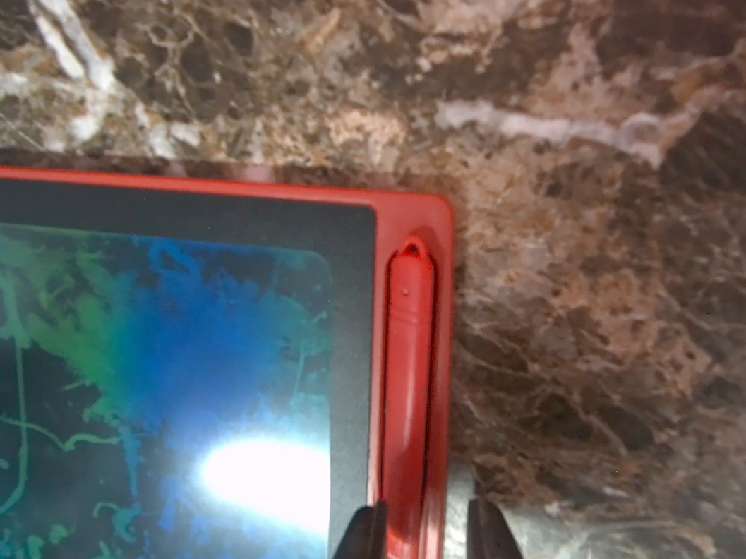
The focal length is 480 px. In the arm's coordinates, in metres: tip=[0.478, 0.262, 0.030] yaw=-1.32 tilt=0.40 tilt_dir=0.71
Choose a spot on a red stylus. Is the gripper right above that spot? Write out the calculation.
Red stylus: at (406, 384)
Where the gripper would land: (426, 516)
Gap right in the picture: about -0.003 m
Gap up in the picture: about 0.027 m
Picture right, in the arm's axes = (cos(yaw), sin(yaw)) = (cos(-1.32), sin(-1.32)) = (0.248, -0.969)
Picture up, in the arm's axes = (-sin(yaw), cos(yaw)) = (0.969, 0.248)
Move = gap right * picture right + gap up * picture up = -0.003 * (0.248, -0.969) + 0.027 * (0.969, 0.248) = (0.025, 0.010) m
New position = tip + move = (0.478, 0.262) + (0.025, 0.010) = (0.503, 0.272) m
Distance to move = sqrt(0.025^2 + 0.010^2) = 0.027 m
Lined up (within 0.02 m)? 0.027 >= 0.02, so no
